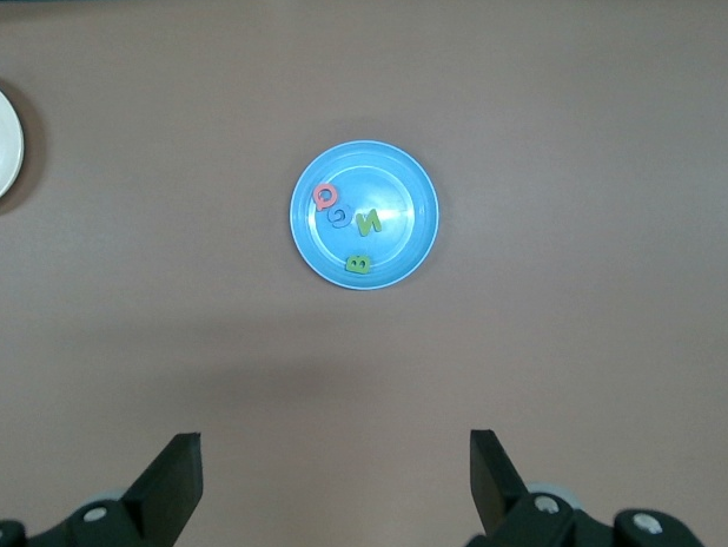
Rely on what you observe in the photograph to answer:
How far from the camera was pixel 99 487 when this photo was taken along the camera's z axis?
64.3 centimetres

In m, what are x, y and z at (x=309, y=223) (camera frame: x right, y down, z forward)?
(-0.074, -0.068, 0.620)

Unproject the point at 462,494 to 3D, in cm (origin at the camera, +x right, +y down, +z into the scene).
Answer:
(13.9, 31.3, 64.1)

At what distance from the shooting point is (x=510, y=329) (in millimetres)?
634

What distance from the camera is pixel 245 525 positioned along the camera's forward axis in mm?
643

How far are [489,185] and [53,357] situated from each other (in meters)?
0.657

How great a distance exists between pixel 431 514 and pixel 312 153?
533 mm

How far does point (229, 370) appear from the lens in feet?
2.096

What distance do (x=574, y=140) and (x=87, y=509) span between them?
2.207ft

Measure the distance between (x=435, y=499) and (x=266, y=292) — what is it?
14.80 inches

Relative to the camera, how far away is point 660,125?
24.49 inches

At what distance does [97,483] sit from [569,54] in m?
0.893

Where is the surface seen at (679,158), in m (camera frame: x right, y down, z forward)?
(0.436, -0.159, 0.624)

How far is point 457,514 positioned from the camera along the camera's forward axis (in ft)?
2.108

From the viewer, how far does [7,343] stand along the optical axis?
639 millimetres

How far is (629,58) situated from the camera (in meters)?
0.619

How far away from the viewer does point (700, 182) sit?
625mm

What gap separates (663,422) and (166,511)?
28.22 inches
